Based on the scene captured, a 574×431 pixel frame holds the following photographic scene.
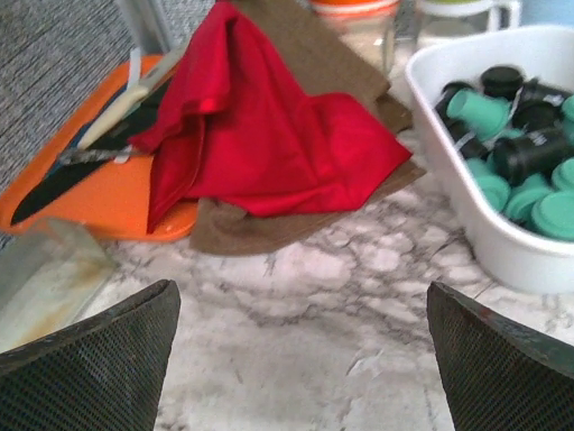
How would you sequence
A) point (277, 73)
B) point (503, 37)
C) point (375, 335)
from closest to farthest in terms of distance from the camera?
point (375, 335) < point (277, 73) < point (503, 37)

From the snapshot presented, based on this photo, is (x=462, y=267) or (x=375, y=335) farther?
(x=462, y=267)

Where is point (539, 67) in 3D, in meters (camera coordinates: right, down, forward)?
(0.230, -0.134, 0.393)

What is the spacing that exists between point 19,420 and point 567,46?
0.461 m

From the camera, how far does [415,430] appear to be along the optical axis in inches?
9.09

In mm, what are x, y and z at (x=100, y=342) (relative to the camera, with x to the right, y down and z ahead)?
(-40, 27, 94)

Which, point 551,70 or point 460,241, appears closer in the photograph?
point 460,241

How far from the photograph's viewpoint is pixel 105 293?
340 mm

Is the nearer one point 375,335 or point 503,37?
point 375,335

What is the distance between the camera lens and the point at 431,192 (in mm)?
353

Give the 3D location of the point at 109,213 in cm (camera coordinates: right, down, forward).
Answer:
(-15.9, -0.1, 39.9)

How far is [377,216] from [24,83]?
378 mm

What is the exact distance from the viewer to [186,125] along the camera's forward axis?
312 millimetres

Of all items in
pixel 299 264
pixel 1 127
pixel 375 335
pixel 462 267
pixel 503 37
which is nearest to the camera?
pixel 375 335

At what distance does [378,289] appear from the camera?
0.981 feet

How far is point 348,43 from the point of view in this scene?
0.469 meters

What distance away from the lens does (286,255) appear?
334mm

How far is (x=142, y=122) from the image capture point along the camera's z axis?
0.487 m

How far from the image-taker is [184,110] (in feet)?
0.926

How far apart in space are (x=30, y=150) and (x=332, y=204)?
0.327 m

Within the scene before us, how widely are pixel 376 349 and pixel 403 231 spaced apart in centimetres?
10.0

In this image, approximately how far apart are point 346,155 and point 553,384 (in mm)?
307

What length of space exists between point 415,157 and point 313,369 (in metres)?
0.211
